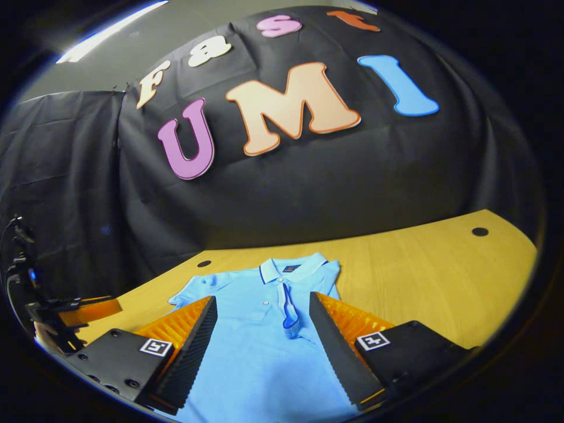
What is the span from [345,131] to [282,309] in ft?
1.664

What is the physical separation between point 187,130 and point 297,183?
1.504ft

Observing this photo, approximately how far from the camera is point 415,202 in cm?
45.5

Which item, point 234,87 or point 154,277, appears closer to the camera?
point 234,87

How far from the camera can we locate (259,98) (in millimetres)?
491

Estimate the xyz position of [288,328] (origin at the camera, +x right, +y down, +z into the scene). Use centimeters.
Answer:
(1.4, 17.4, 20.4)

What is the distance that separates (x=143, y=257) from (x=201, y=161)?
27.87 inches

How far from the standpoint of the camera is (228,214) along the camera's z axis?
631 millimetres

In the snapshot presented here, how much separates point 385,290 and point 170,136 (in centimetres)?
84.9

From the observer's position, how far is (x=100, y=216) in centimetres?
56.4

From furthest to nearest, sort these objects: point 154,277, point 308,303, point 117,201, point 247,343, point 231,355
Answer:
point 154,277
point 117,201
point 308,303
point 247,343
point 231,355

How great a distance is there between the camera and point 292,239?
607 millimetres

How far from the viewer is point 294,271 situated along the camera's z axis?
40.9 centimetres

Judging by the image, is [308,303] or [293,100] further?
[293,100]

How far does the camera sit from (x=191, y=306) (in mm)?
110

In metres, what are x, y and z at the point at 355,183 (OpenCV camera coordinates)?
(0.208, -0.091, 0.496)

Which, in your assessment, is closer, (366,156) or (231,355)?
(231,355)

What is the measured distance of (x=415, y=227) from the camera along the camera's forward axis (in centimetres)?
45.2

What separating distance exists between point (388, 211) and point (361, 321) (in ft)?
1.596

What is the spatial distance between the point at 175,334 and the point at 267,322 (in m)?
0.220

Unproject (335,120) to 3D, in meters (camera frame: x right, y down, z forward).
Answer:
(0.158, -0.291, 0.461)

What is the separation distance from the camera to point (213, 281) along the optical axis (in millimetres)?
426

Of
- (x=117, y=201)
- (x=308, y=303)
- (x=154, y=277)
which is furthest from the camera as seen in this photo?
(x=154, y=277)
